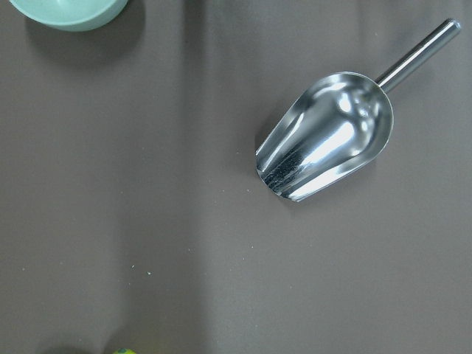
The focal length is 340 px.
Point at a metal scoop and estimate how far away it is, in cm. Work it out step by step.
Position in the image: (335, 129)
Endpoints: (343, 72), (385, 144)
Span in pixels = √((385 - 343)² + (144 - 72)²) = 83 px
Physical span ≈ 8.4 cm
Depth = focal length · physical span / span in pixels = 340 · 8.4 / 83 = 34.4 cm
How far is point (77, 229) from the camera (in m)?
0.380
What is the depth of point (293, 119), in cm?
35.4
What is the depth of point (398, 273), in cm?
37.8
